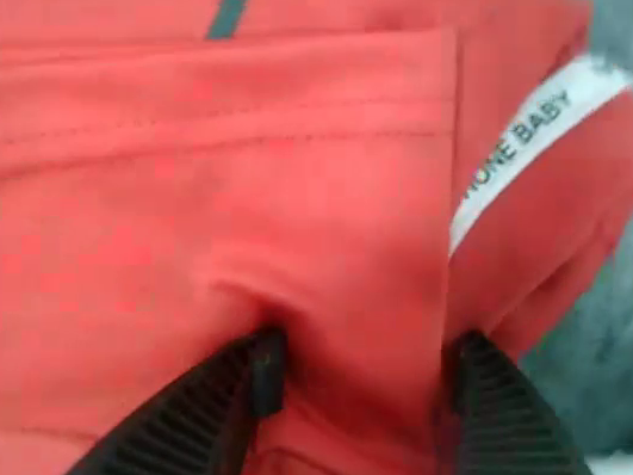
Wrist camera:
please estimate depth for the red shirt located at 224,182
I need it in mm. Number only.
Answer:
115
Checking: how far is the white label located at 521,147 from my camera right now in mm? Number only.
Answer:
114
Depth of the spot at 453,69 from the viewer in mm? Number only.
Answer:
111
